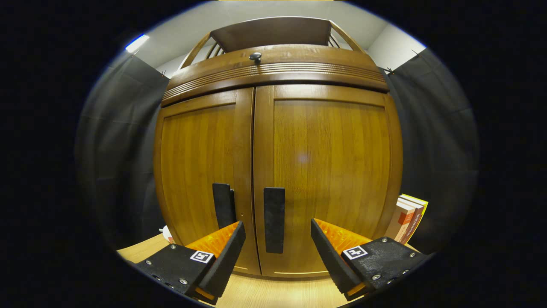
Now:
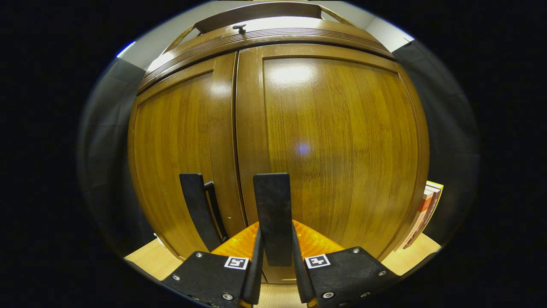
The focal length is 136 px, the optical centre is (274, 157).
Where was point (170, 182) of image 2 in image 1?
[196, 186]
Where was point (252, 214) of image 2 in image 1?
[259, 213]
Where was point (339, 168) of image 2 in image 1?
[320, 185]
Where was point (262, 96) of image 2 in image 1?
[272, 133]
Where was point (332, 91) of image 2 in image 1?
[321, 131]
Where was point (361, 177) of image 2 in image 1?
[336, 192]
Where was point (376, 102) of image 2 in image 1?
[355, 138]
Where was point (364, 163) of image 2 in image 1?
[339, 183]
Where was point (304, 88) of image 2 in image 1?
[301, 129]
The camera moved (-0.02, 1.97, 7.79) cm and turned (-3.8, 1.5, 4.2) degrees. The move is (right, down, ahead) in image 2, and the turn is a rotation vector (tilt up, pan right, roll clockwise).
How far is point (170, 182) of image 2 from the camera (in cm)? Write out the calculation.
In image 1: (196, 186)
Lens distortion: too large to triangulate
Depth ~ 16.6 cm
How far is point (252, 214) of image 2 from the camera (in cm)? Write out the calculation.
In image 1: (259, 213)
Lens distortion: too large to triangulate
Depth ~ 14.9 cm
